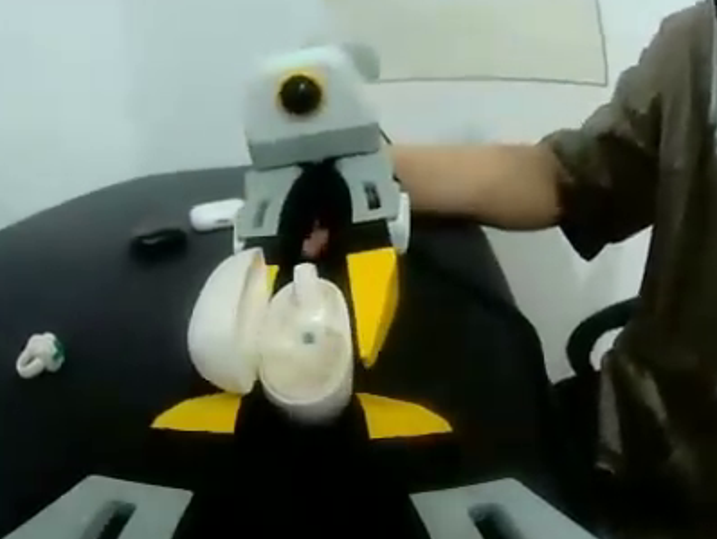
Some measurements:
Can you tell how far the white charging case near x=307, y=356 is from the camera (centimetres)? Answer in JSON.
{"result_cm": 11.0}
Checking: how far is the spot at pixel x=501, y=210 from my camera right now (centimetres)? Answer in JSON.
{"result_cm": 32.0}
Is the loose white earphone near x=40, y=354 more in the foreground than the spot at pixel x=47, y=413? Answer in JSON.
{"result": false}
